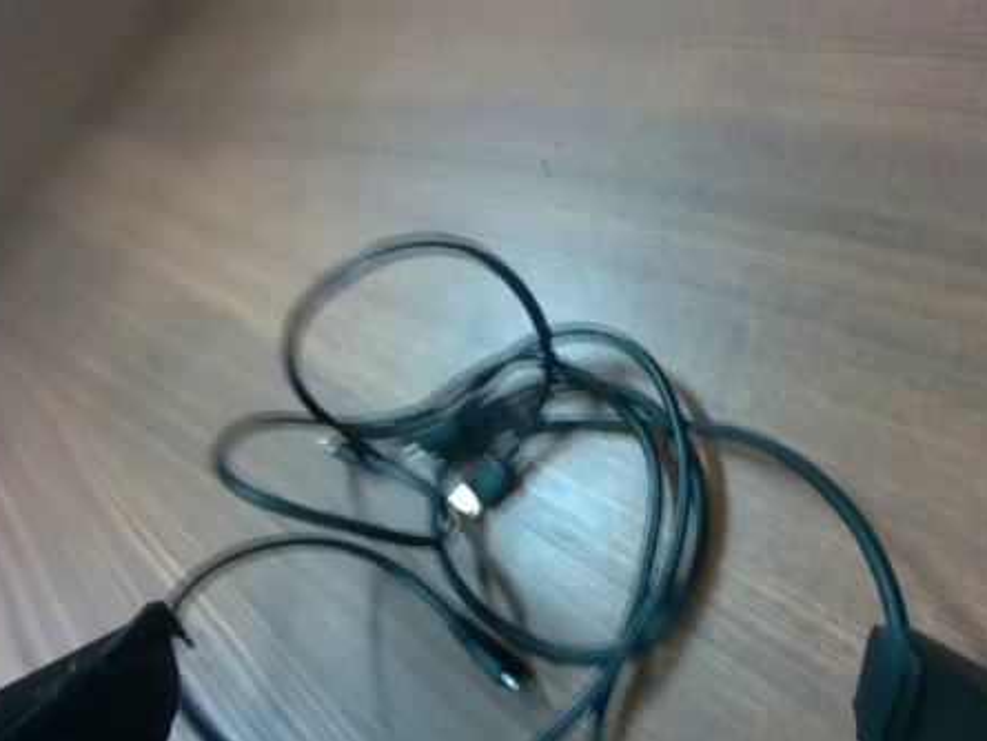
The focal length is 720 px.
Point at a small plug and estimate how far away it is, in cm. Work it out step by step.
Location: (495, 657)
Edges: (460, 623), (524, 687)
Span in pixels = √((524 - 460)² + (687 - 623)²) = 91 px
Real span ≈ 3.7 cm
Depth = focal length · real span / span in pixels = 720 · 3.7 / 91 = 29.3 cm
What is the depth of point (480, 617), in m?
0.298
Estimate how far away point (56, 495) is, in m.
0.486
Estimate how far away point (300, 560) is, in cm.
35.8
